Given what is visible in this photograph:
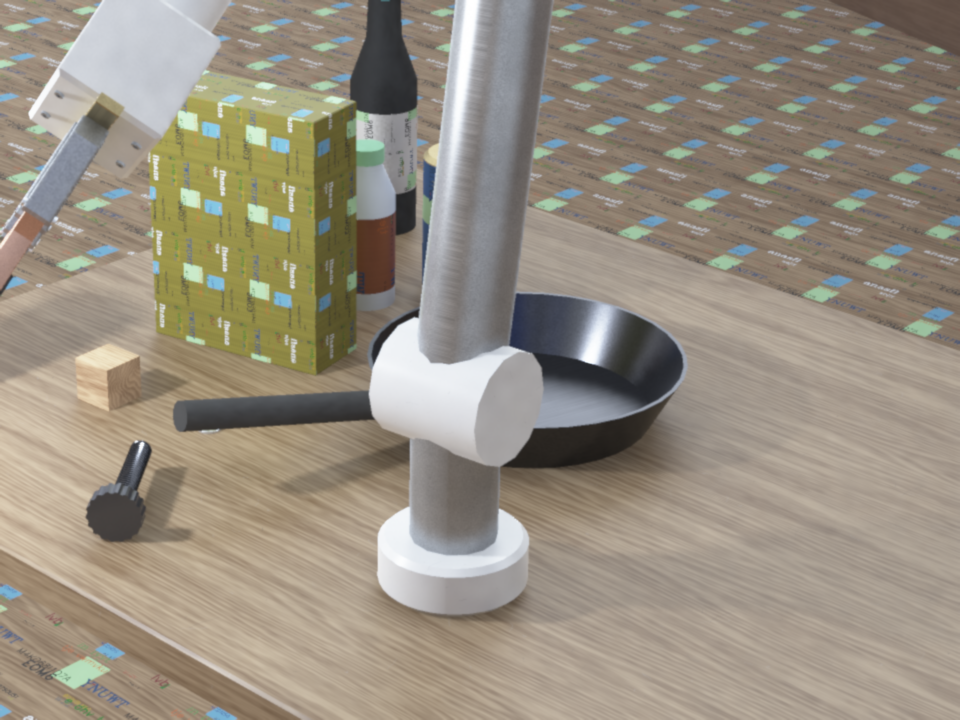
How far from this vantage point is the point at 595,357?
5.607ft

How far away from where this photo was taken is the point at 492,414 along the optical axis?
131.9 cm

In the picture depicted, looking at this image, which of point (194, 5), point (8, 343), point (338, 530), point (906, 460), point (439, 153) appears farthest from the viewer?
point (8, 343)

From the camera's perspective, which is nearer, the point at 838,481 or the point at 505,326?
the point at 505,326

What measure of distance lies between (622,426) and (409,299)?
337mm

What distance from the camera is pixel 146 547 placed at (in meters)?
1.442

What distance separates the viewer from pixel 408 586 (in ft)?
4.491

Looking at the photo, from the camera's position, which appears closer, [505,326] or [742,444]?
[505,326]

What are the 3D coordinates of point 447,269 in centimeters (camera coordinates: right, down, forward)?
(-2.0, -5.5, 130.7)

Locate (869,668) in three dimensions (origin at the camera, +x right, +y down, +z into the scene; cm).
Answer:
(23.9, 19.0, 133.0)

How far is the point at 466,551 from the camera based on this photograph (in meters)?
1.373

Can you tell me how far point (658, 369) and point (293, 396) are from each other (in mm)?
301

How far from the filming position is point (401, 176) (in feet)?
6.341

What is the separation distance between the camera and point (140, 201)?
4.388 meters

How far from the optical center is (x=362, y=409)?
1.544m

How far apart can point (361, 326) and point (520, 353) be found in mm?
463

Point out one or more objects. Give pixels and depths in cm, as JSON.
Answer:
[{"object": "bolt", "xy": [121, 499], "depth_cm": 143.3}, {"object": "cube", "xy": [108, 377], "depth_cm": 161.1}]

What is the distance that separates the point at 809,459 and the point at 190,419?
452 mm
